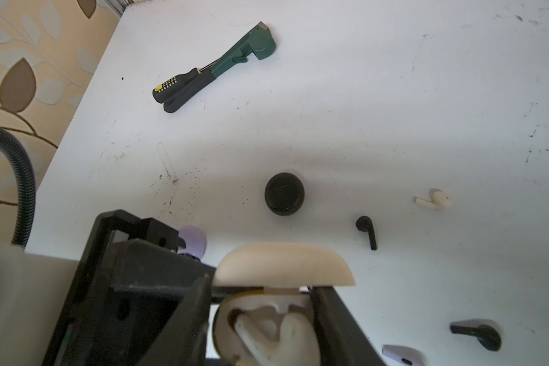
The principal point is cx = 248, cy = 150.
Q1. Please determine the vector pointing from the gripper's fingertips to the cream earbud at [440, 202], with components in inches along the camera axes (x right, y up, z backward).
A1. [7.1, 0.0, -6.0]

